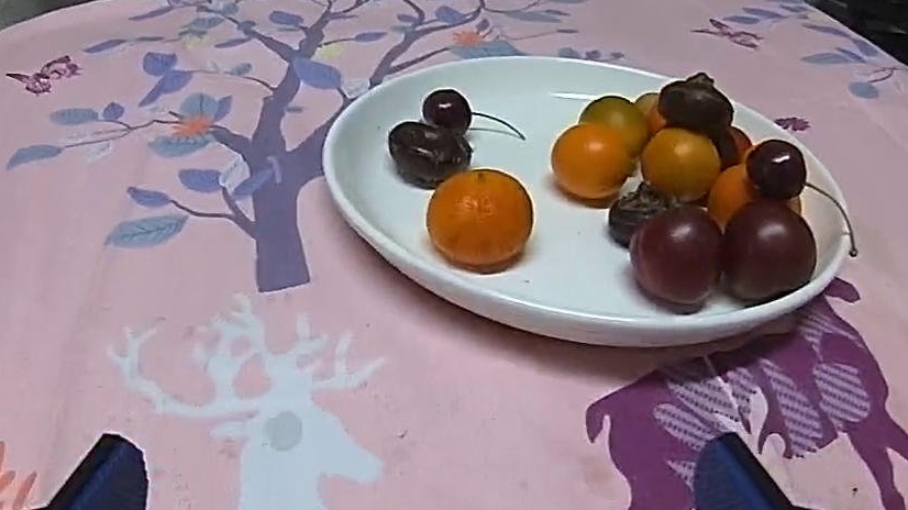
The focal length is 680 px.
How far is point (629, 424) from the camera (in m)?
0.223
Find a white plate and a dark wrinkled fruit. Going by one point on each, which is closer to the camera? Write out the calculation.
White plate: pixel (571, 288), depth ~ 27.4 cm
Dark wrinkled fruit: pixel (430, 154), depth ~ 32.6 cm
Depths: 27.4 < 32.6
Closer to the camera: white plate
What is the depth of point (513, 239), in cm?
27.4
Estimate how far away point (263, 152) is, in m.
0.378
